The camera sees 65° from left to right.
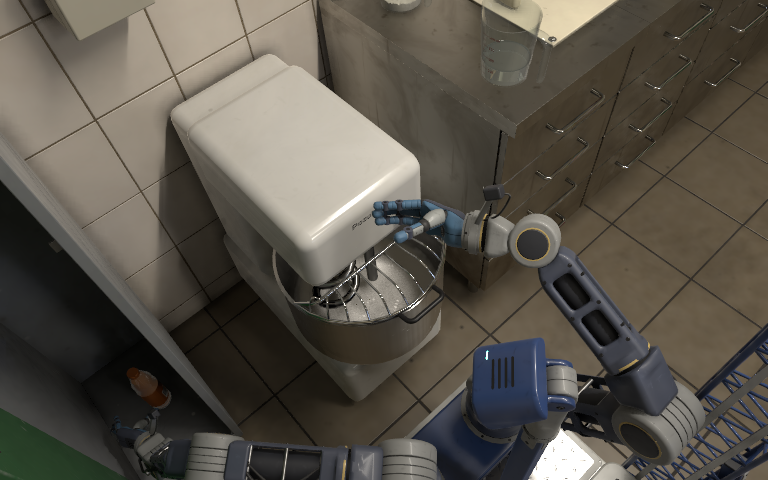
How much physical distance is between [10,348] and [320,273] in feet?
2.508

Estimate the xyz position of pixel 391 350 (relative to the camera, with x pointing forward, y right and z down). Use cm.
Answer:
(143.6, 1.8, 26.4)

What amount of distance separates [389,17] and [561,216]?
0.786 meters

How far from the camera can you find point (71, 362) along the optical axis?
1.717 metres

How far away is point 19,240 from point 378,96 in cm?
92.2

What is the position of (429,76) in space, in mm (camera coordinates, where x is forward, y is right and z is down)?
(1344, 102, -365)

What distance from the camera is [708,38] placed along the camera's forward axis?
1.782m

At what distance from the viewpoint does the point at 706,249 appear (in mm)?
1997

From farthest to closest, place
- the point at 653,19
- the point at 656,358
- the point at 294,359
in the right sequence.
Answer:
the point at 294,359 → the point at 653,19 → the point at 656,358

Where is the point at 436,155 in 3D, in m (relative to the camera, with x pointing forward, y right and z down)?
(1.534, 0.134, -0.215)

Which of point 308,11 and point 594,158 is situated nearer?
point 308,11

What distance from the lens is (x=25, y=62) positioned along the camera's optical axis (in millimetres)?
1141

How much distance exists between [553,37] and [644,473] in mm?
927

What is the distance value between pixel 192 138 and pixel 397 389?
0.938m

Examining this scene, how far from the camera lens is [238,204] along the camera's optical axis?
1.337 meters

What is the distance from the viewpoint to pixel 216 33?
1386mm

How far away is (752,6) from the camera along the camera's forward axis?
74.35 inches

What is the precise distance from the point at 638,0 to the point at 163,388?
5.210ft

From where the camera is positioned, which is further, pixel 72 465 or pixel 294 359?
pixel 294 359

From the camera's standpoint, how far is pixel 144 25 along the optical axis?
1256 mm

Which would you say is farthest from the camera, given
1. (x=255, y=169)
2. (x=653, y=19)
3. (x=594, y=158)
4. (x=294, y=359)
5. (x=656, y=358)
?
(x=294, y=359)

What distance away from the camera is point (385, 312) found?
160.0cm

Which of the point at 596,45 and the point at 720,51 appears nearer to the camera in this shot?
the point at 596,45
